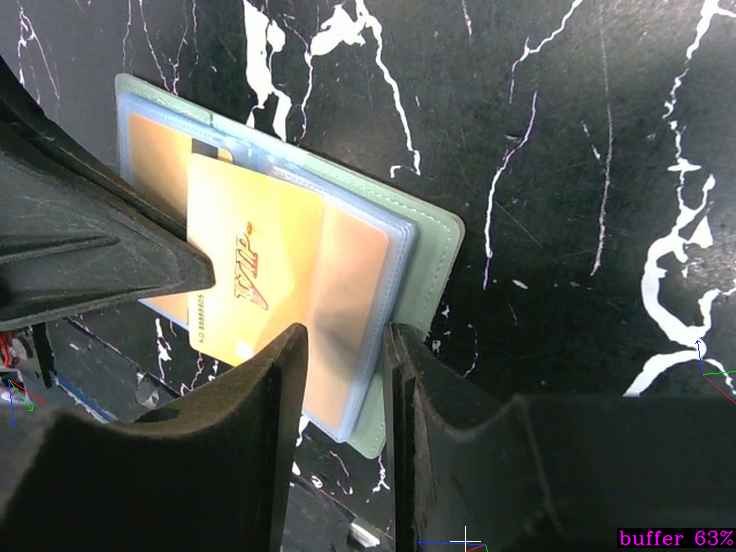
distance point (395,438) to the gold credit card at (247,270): 8.8 cm
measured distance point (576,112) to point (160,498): 11.2 cm
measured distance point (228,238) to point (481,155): 9.2 cm
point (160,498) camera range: 4.5 cm
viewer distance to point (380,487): 18.9 cm
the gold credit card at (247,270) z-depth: 16.4 cm
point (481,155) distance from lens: 12.1 cm
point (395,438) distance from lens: 10.3 cm
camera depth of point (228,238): 16.2 cm
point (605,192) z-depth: 10.9 cm
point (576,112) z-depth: 10.6 cm
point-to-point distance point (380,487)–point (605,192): 14.4 cm
